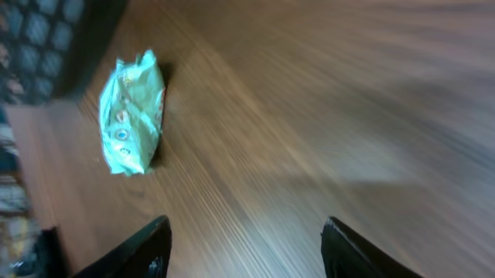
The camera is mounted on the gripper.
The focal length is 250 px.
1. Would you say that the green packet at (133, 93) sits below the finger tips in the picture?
no
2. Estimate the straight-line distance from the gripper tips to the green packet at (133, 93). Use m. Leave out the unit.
0.189
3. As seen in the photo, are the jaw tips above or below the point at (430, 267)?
above
